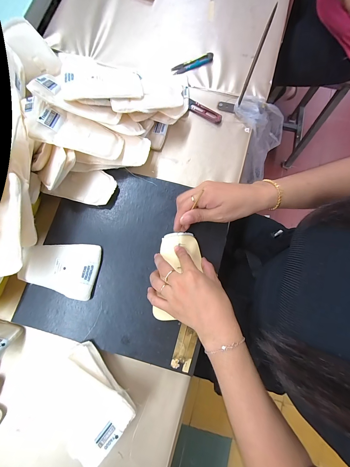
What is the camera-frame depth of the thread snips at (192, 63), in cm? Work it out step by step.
Edges: (172, 72), (213, 55)
Real size parallel to the image plane ≈ 10.0 cm
Apparent size = √((213 − 172)² + (72 − 55)²) = 44 px
Focal length ≈ 220 px
Distance from the camera = focal length × real size ÷ apparent size = 220 × 10.0 ÷ 44 = 50.0 cm
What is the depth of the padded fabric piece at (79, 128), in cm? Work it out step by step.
Edges: (23, 110), (121, 152)
Real size parallel to the image plane ≈ 17.4 cm
Apparent size = √((121 − 23)² + (152 − 110)²) = 107 px
Distance from the camera = focal length × real size ÷ apparent size = 220 × 17.4 ÷ 107 = 35.8 cm
